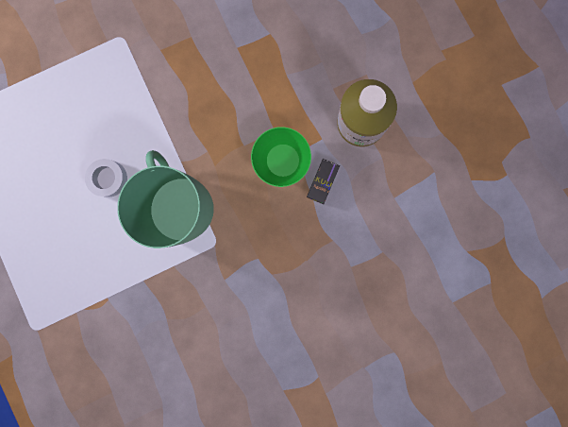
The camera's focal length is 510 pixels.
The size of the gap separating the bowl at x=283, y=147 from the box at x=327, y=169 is 1.9 centimetres.
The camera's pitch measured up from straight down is 4°.
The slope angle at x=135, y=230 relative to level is 89°.
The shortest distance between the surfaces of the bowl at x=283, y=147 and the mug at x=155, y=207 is 6.9 centimetres.
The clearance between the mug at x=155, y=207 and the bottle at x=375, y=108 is 19.8 centimetres.
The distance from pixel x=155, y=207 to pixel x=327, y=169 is 24.8 centimetres.
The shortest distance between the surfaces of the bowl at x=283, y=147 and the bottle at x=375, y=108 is 4.9 centimetres.
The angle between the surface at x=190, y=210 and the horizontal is 0°.
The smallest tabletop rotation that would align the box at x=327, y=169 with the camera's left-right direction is 67°.
